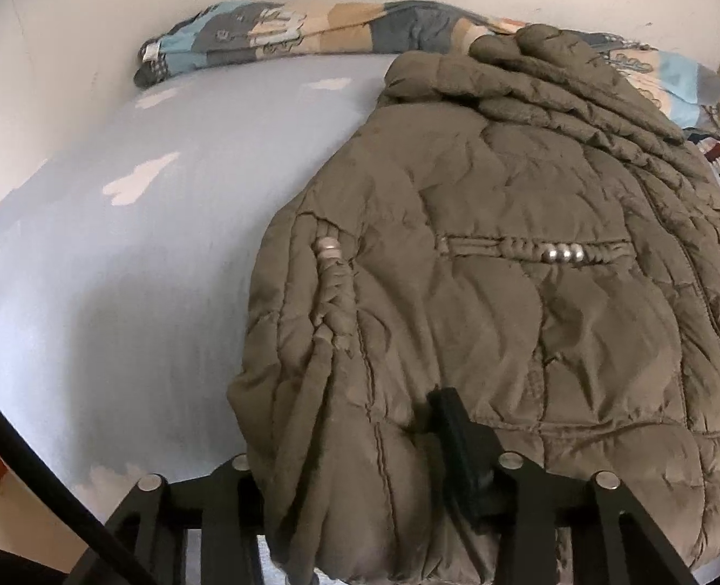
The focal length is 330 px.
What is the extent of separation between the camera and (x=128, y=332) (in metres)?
0.159

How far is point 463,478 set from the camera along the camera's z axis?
6.7 centimetres

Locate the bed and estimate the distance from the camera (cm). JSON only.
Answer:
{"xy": [129, 286], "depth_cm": 18.1}

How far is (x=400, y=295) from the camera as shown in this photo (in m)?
0.124

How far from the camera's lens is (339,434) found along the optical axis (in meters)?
0.078

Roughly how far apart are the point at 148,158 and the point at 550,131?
0.411 metres

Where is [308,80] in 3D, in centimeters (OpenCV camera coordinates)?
(-8.5, -33.1, 44.0)

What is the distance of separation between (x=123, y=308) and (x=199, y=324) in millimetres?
65

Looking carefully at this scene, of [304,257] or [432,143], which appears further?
[432,143]

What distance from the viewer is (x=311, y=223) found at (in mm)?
138

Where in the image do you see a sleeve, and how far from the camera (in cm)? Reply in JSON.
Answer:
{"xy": [297, 347], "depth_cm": 9.8}

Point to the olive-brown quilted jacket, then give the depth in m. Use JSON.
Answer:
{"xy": [517, 297], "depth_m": 0.135}

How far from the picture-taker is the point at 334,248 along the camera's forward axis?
13.2 centimetres

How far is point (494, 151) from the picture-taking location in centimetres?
20.7

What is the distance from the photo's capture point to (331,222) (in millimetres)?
145

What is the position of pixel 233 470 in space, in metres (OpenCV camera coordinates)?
(-0.033, 0.045, 0.072)

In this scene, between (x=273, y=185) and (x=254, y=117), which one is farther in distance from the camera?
(x=254, y=117)

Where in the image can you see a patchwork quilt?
(273,32)

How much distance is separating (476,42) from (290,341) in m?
0.413

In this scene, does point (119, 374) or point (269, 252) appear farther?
point (119, 374)

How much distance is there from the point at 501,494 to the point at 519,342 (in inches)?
2.88
